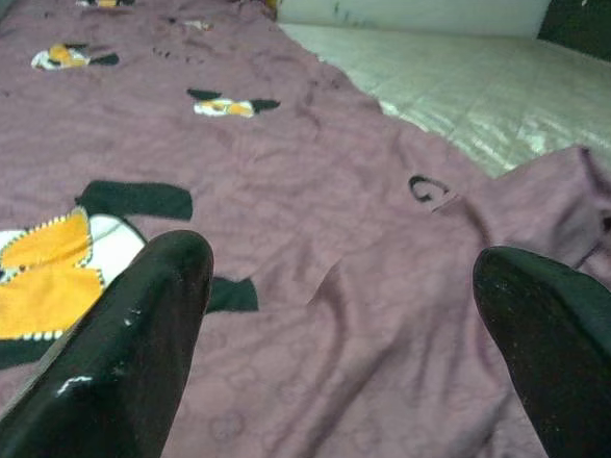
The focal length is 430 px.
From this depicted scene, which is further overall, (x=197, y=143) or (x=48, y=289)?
(x=197, y=143)

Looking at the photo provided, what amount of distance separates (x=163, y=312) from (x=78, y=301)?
0.832 ft

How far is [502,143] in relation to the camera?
68.3 cm

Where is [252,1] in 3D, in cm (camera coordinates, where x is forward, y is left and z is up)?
(124.1, 15.4, 66.1)

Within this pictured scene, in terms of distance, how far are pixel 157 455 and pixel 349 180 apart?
41.4 centimetres

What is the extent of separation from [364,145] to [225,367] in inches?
15.42

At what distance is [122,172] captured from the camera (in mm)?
445

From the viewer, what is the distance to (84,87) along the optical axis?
64.7 centimetres

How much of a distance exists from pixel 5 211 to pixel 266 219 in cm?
22.1

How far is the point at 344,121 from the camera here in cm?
61.3

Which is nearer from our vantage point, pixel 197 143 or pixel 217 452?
pixel 217 452

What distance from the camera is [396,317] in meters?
0.236

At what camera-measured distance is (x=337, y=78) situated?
0.809 m

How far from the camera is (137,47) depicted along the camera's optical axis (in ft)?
2.700

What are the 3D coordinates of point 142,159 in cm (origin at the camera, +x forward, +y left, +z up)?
(47.2, 17.9, 7.6)

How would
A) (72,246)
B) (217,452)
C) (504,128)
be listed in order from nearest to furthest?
1. (217,452)
2. (72,246)
3. (504,128)

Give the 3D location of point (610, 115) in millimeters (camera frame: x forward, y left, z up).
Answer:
(893, -655, 245)

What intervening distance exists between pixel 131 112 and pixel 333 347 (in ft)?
1.601

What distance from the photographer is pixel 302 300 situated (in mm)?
297

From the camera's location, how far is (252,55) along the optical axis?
2.838ft

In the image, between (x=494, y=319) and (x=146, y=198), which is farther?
(x=146, y=198)

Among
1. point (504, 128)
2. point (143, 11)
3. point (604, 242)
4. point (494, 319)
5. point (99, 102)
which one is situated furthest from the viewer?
point (143, 11)

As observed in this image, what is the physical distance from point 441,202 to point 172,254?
40.6cm
